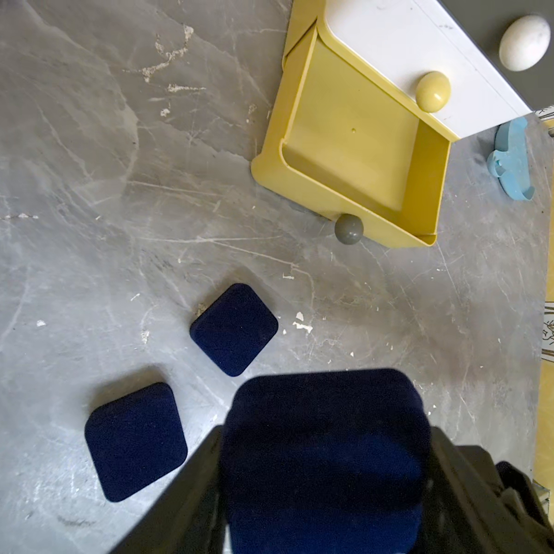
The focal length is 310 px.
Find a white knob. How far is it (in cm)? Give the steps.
Position in the image: (528, 33)
Opposite edges: (508, 27), (540, 58)
Size in the image = sqrt((540 - 508)^2 + (58 - 27)^2) = 45 px
Real size: about 2.9 cm
Depth = focal length * real size / size in the image = 310 * 2.9 / 45 = 20.0 cm
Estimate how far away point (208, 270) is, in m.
0.263
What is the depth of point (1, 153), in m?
0.193
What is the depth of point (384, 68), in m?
0.271
